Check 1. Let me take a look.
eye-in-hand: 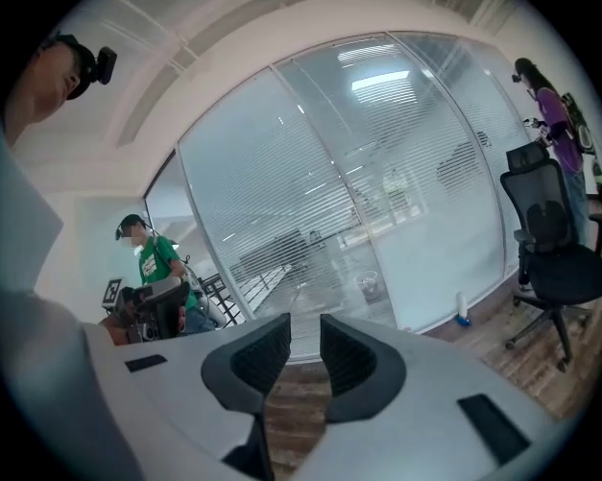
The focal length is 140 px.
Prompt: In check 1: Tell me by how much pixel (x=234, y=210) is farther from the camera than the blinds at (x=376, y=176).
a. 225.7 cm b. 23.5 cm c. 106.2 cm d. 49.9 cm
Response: b

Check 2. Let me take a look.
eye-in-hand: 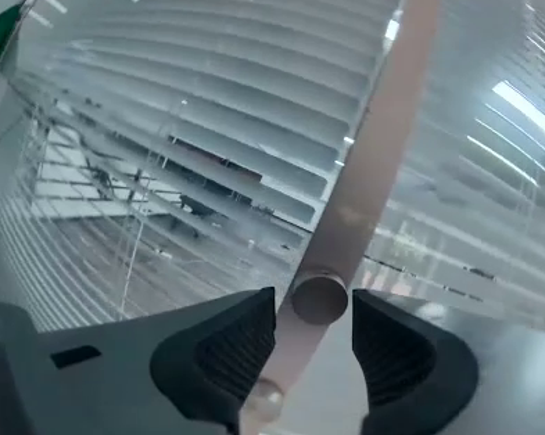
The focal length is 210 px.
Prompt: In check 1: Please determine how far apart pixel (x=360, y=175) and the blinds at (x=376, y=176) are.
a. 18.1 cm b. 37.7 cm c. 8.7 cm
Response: c

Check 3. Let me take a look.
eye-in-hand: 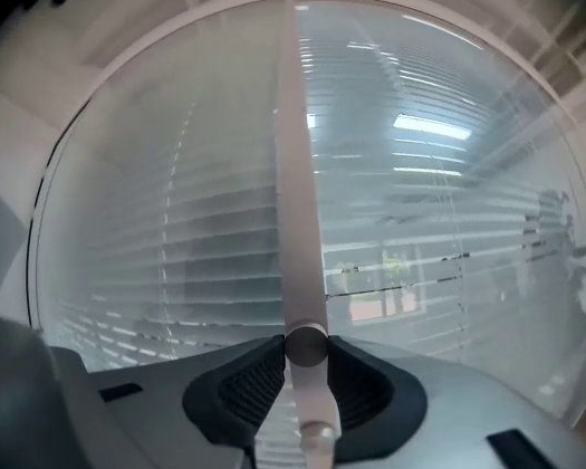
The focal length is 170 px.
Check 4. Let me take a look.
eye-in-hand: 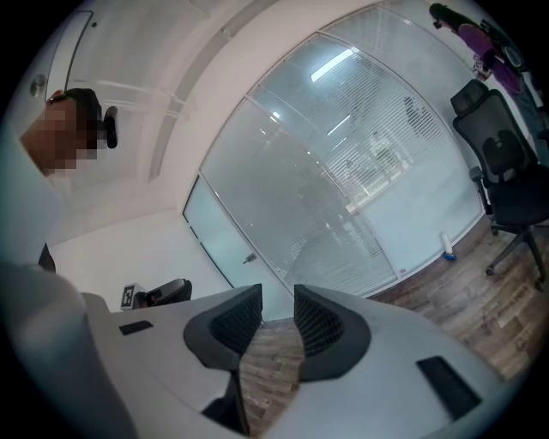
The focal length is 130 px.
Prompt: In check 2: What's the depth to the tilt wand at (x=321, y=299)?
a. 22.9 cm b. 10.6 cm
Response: b

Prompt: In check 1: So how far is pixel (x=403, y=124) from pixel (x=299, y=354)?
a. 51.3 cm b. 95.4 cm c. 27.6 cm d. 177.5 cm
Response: d

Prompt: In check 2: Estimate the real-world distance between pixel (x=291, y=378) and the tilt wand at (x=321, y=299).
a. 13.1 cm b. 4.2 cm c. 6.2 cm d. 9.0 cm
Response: c

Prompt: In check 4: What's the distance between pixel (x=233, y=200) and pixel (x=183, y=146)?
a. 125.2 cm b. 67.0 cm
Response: a

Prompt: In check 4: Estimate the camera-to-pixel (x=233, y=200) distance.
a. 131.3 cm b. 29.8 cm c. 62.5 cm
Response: a

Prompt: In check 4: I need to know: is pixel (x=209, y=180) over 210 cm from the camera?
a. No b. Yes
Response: a

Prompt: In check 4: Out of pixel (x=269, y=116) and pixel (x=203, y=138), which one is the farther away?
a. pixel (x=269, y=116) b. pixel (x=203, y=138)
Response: b

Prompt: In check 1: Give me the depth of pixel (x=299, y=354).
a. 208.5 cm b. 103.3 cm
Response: b

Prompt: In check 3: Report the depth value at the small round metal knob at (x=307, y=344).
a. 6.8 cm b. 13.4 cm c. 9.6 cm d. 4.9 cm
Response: c

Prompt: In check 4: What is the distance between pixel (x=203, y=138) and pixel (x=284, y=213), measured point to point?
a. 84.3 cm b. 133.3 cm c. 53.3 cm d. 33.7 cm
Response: b

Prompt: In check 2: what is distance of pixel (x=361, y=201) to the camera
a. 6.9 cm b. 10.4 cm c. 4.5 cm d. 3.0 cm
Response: b

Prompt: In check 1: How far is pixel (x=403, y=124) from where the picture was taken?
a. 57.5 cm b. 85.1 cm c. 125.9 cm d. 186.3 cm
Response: a

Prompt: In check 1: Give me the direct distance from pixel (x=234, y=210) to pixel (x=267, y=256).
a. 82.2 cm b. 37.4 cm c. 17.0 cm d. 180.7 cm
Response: b

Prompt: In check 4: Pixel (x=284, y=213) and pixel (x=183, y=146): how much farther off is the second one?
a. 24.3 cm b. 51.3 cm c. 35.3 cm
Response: c

